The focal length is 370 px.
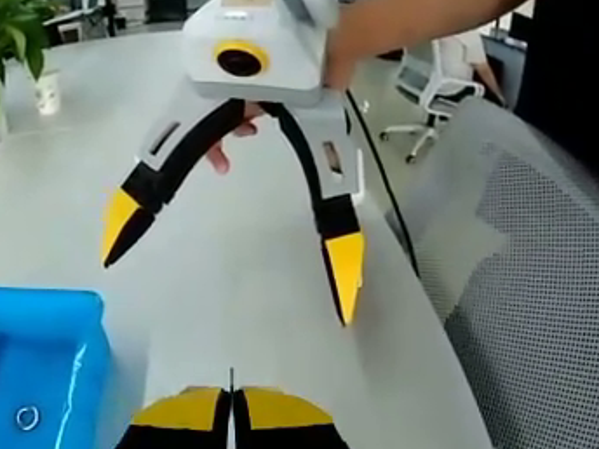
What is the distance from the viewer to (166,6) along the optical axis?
4883 millimetres

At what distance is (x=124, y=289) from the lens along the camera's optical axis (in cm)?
27.3

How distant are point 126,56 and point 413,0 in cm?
105.8

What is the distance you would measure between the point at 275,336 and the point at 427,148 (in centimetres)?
234.7

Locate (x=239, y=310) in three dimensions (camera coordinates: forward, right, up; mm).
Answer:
(273, -45, -66)

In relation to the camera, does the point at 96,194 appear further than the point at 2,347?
Yes

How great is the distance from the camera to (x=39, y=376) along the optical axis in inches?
7.53

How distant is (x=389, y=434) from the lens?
204 mm

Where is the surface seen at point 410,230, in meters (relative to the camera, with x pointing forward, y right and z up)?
(0.378, 0.118, -0.006)

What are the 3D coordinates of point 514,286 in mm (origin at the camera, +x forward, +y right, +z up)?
(260, 177, -49)

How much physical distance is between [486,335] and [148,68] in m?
0.947

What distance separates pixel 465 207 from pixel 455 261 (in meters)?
0.050

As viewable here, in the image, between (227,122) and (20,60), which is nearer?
(227,122)

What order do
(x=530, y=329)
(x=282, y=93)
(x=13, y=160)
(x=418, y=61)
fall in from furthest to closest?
(x=418, y=61), (x=13, y=160), (x=530, y=329), (x=282, y=93)

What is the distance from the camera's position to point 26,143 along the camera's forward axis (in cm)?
47.4

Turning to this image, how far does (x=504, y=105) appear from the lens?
6.514 feet

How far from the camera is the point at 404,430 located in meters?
0.207

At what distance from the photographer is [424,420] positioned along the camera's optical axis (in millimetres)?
213

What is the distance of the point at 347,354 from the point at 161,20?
6.230m

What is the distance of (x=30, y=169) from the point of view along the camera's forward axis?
408 mm

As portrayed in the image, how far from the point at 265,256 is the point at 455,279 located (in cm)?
17.7

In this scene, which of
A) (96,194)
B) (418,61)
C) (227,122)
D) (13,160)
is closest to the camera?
(227,122)

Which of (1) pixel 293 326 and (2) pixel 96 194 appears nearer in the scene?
(1) pixel 293 326
